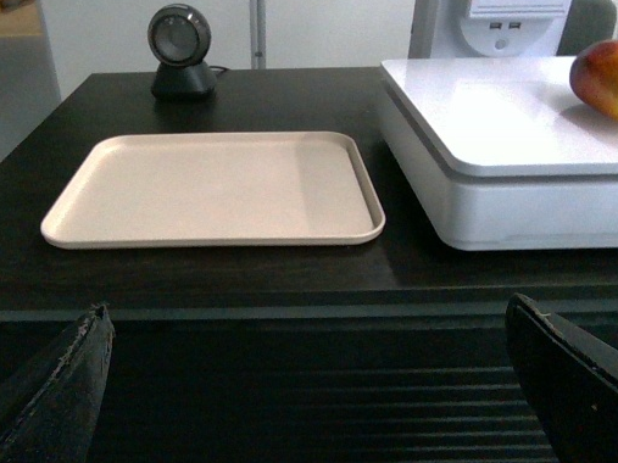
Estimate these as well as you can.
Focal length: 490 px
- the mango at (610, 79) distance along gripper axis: 30.5 cm
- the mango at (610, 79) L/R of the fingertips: right
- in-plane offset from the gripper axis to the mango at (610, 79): right: 26.8 cm; down: 4.2 cm
